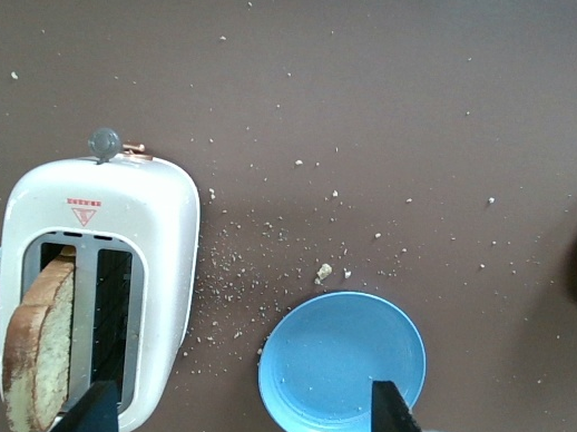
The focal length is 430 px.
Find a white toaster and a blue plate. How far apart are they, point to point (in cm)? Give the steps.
White toaster: at (97, 224), depth ≈ 31.2 cm
Blue plate: at (342, 369), depth ≈ 52.1 cm
Gap across the image ≈ 27.3 cm
Depth gap = 52.1 - 31.2 = 20.9 cm
Distance = √(gap across the image² + depth gap²) = √(27.3² + 20.9²) = 34.4 cm
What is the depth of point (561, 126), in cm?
49.2
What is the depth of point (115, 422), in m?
0.15
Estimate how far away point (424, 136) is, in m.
0.48
